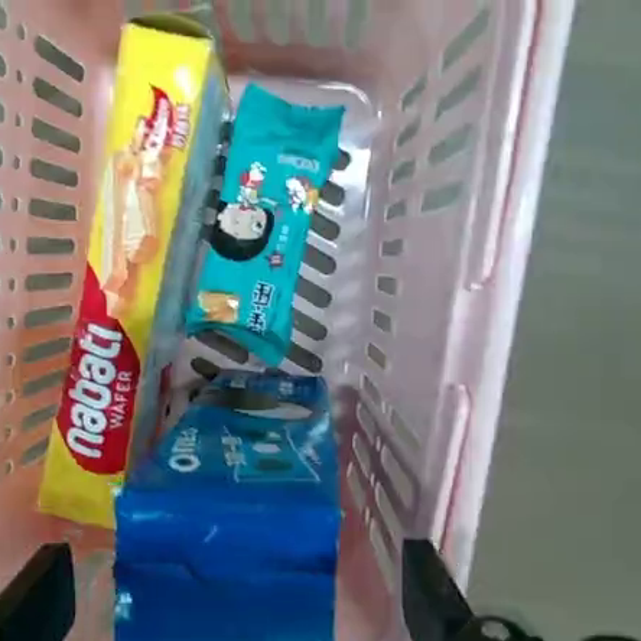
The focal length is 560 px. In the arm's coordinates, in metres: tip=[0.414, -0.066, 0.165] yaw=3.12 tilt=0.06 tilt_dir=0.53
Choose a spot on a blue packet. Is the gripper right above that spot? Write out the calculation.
Blue packet: at (225, 579)
Going straight down, the gripper lands at: (242, 544)
Offset right in the picture ≈ -0.003 m
Offset up in the picture ≈ -0.002 m
Picture right, in the arm's axes = (cos(yaw), sin(yaw)) = (cos(3.12), sin(3.12)) = (-1.000, 0.022)
Picture up, in the arm's axes = (-sin(yaw), cos(yaw)) = (-0.022, -1.000)
Move = offset right * picture right + offset up * picture up = -0.003 * (-1.000, 0.022) + (-0.002) * (-0.022, -1.000) = (0.003, 0.002) m
New position = tip + move = (0.414, -0.066) + (0.003, 0.002) = (0.417, -0.064) m
Length of the move = sqrt(0.003^2 + 0.002^2) = 0.004 m
Lined up (within 0.02 m)? 0.004 < 0.02, so yes
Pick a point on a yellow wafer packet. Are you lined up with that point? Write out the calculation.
Yellow wafer packet: at (133, 348)
Going straight down, the gripper lands at: (242, 544)
Offset right in the picture ≈ -0.048 m
Offset up in the picture ≈ 0.046 m
Picture right, in the arm's axes = (cos(yaw), sin(yaw)) = (cos(3.12), sin(3.12)) = (-1.000, 0.022)
Picture up, in the arm's axes = (-sin(yaw), cos(yaw)) = (-0.022, -1.000)
Move = offset right * picture right + offset up * picture up = -0.048 * (-1.000, 0.022) + 0.046 * (-0.022, -1.000) = (0.047, -0.047) m
New position = tip + move = (0.414, -0.066) + (0.047, -0.047) = (0.461, -0.113) m
Length of the move = sqrt(0.047^2 + (-0.047)^2) = 0.066 m
Lined up (within 0.02 m)? 0.066 >= 0.02, so no
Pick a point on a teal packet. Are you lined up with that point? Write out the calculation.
Teal packet: at (263, 238)
Going straight down, the gripper lands at: (242, 544)
Offset right in the picture ≈ -0.002 m
Offset up in the picture ≈ 0.089 m
Picture right, in the arm's axes = (cos(yaw), sin(yaw)) = (cos(3.12), sin(3.12)) = (-1.000, 0.022)
Picture up, in the arm's axes = (-sin(yaw), cos(yaw)) = (-0.022, -1.000)
Move = offset right * picture right + offset up * picture up = -0.002 * (-1.000, 0.022) + 0.089 * (-0.022, -1.000) = (0.000, -0.089) m
New position = tip + move = (0.414, -0.066) + (0.000, -0.089) = (0.414, -0.155) m
Length of the move = sqrt(0.000^2 + (-0.089)^2) = 0.089 m
Lined up (within 0.02 m)? 0.089 >= 0.02, so no
